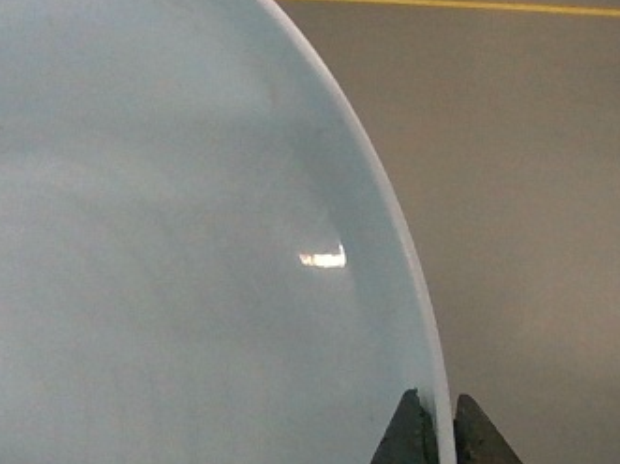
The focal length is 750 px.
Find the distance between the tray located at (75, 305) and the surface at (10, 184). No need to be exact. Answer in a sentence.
As the crow flies, the tray located at (75, 305) to the surface at (10, 184) is 0.03 m.
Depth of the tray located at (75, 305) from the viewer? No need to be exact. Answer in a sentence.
The range from the camera to the tray located at (75, 305) is 0.13 m.
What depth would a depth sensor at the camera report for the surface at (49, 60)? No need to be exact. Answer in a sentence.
The camera depth at the surface at (49, 60) is 0.13 m.
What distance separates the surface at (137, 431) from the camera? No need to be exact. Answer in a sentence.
From where the picture was taken, the surface at (137, 431) is about 0.12 m away.
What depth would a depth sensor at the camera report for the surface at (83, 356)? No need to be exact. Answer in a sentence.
Seen from the camera, the surface at (83, 356) lies at a depth of 0.13 m.
